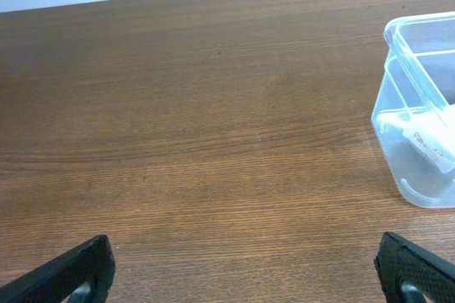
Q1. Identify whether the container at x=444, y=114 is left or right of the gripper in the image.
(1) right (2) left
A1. (1) right

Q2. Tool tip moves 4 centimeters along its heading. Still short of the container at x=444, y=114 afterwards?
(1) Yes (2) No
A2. (1) Yes

